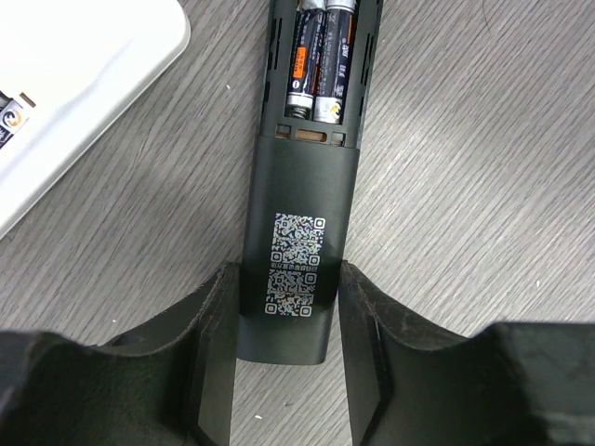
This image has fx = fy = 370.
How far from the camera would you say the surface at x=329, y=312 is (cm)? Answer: approx. 14.7 centimetres
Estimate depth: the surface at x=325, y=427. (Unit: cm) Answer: approx. 17.4 centimetres
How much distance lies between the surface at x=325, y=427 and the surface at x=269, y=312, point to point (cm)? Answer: approx. 7.5 centimetres
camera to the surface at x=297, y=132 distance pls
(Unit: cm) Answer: approx. 13.2 centimetres
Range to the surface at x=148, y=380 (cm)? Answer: approx. 5.3 centimetres
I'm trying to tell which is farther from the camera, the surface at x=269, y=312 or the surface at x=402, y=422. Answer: the surface at x=269, y=312
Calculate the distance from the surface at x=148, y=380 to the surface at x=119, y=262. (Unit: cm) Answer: approx. 10.8 centimetres
